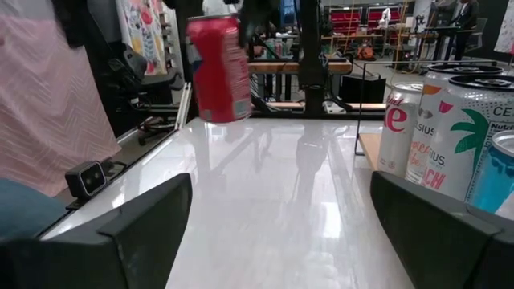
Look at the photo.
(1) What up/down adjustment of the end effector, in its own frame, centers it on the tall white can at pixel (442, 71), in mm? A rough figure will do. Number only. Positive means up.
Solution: 35
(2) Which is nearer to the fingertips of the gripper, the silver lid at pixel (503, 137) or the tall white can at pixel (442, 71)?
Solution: silver lid
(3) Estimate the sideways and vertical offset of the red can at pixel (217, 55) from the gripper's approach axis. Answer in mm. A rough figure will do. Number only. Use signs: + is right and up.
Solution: -51, 47
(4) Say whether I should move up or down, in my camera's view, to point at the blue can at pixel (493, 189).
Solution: down
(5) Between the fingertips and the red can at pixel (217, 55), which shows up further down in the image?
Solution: the fingertips
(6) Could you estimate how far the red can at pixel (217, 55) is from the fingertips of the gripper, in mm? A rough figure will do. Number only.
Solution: 198
